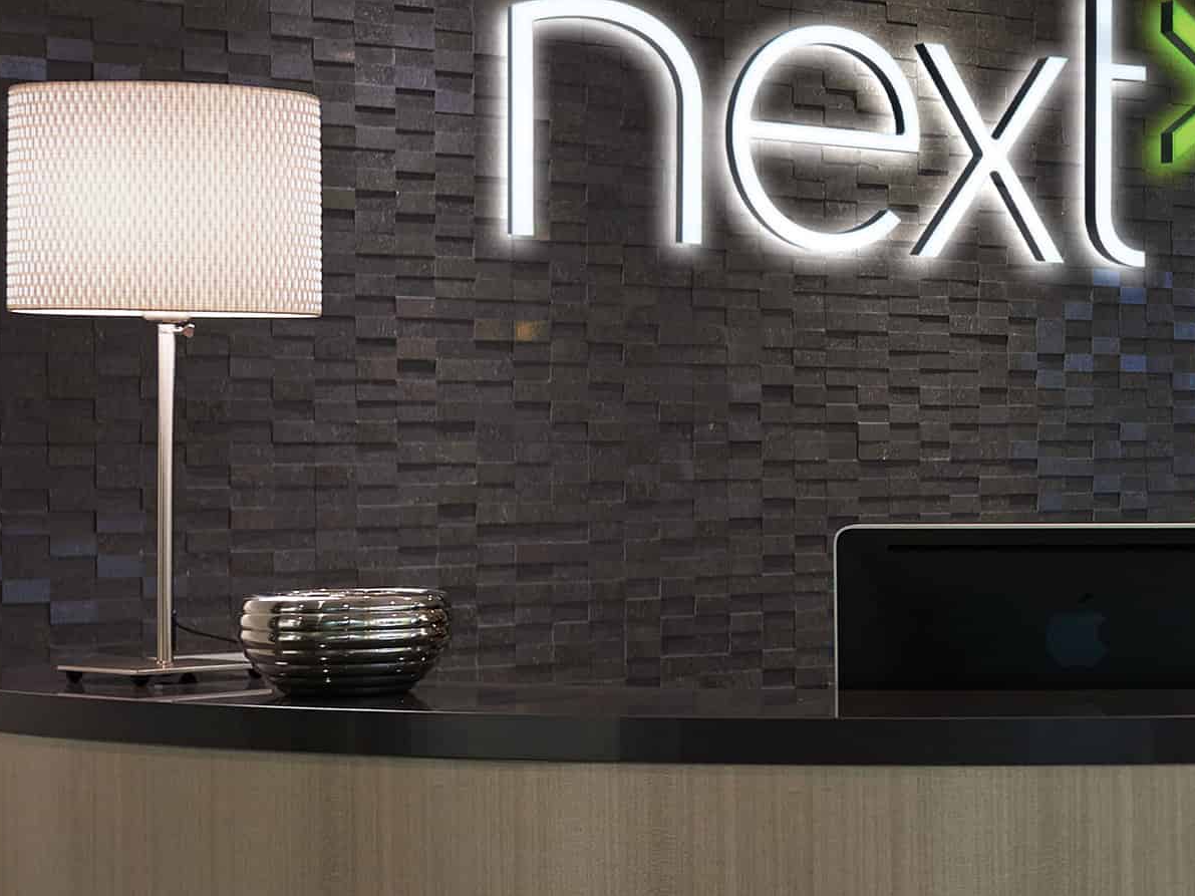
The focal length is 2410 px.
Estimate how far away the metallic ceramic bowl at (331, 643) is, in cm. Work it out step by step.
Endpoints: (239, 638), (449, 638)
True size: about 21.9 cm
Apparent size = 449 - 239 = 210 px
Depth = focal length * true size / apparent size = 2410 * 21.9 / 210 = 251.3 cm
